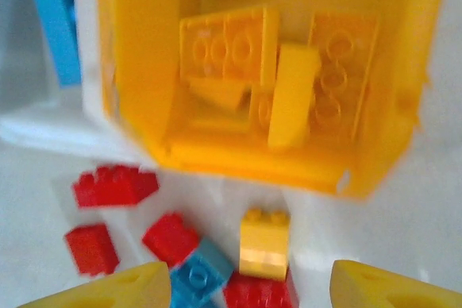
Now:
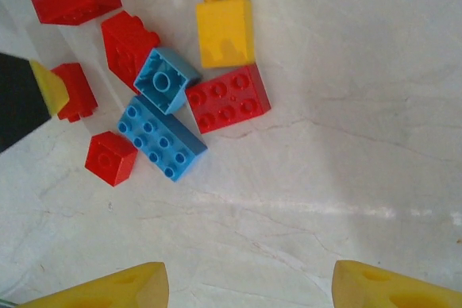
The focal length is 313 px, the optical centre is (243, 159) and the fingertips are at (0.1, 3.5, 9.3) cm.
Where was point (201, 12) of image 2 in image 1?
[245, 228]
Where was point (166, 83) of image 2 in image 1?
[203, 281]
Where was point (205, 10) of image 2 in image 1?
[250, 228]
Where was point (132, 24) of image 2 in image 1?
[175, 225]
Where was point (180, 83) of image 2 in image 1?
[218, 284]
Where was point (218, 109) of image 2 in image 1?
out of view
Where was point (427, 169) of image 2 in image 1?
out of view
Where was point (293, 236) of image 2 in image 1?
out of view
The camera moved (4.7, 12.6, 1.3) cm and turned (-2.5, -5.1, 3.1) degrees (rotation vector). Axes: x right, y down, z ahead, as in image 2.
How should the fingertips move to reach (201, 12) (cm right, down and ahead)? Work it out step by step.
Match in image 1: (245, 228)
Lens distortion: small
Corrected for the turn = (245, 228) rotated by (2.5, 5.1, -3.1) degrees = (276, 213)
Shift in y = 213 - 12 = 201 px
Pixels from centre = 213 - 159 = 54 px
Depth = (focal length * move down - pixels from centre * move ahead) / shift = (313 * 12.6 - 54 * 1.3) / 201 = (3943.8 - 70.2) / 201 = 3873.6 / 201 = 19.3 cm
Right of the camera: about -2.7 cm
Down from the camera: about -9.2 cm
Offset = (right, down, depth) - fingertips = (-2.7, -9.2, 19.3) - (0.1, 3.5, 9.3) = (-2.8, -12.7, 10.0) cm
Between the fingers? no
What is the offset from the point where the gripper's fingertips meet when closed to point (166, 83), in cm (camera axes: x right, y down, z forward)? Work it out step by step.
Match in image 1: (203, 281)
Lens distortion: small
Corrected for the turn = (203, 281) rotated by (2.5, 5.1, -3.1) degrees = (238, 266)
Shift in y = 266 - 83 = 183 px
Pixels from centre = 266 - 159 = 107 px
Depth = (focal length * move down - pixels from centre * move ahead) / shift = (313 * 12.6 - 107 * 1.3) / 183 = (3943.8 - 139.1) / 183 = 3804.7 / 183 = 20.8 cm
Right of the camera = (x - centre x) * depth / focal length = (166 - 243) * 20.8 / 313 = -5.1 cm
Down from the camera = (y - centre y) * depth / focal length = (83 - 159) * 20.8 / 313 = -5.1 cm
Offset = (right, down, depth) - fingertips = (-5.1, -5.1, 20.8) - (0.1, 3.5, 9.3) = (-5.2, -8.6, 11.5) cm
Between the fingers? no
